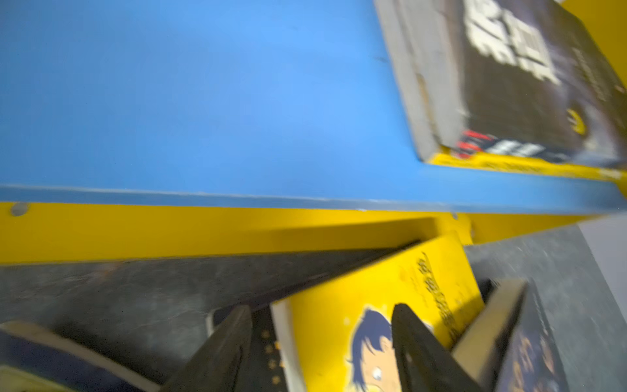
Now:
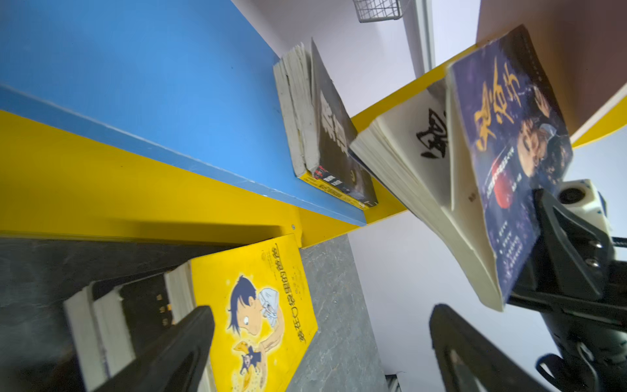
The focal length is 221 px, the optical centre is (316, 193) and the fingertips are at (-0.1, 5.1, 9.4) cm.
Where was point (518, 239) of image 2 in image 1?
out of view
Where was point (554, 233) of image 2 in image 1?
out of view
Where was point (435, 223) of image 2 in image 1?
out of view
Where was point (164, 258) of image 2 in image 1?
[292, 269]
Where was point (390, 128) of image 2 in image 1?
out of view
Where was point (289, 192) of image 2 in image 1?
[407, 197]
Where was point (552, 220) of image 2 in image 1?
out of view
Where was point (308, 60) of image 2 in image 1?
out of view
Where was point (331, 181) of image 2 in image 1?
[509, 150]
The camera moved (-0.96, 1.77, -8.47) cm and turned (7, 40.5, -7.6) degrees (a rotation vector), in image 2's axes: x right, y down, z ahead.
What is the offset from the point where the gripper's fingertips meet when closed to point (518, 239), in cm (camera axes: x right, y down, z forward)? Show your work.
Same point in image 1: out of view, so can't triangulate
Depth: about 14.5 cm
Right of the camera: about 13.4 cm
Down from the camera: about 2.9 cm
Offset = (right, down, depth) - fingertips = (13.4, 2.9, 14.5) - (-0.1, 5.1, 9.4) = (13.5, -2.2, 5.1) cm
Between the fingers? no
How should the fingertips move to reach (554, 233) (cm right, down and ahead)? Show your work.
Same point in image 1: out of view, so can't triangulate
Depth: about 15.3 cm
Right of the camera: about 16.6 cm
Down from the camera: about 2.6 cm
Offset = (right, down, depth) - fingertips = (16.6, 2.6, 15.3) - (-0.1, 5.1, 9.4) = (16.7, -2.5, 5.9) cm
Between the fingers? no
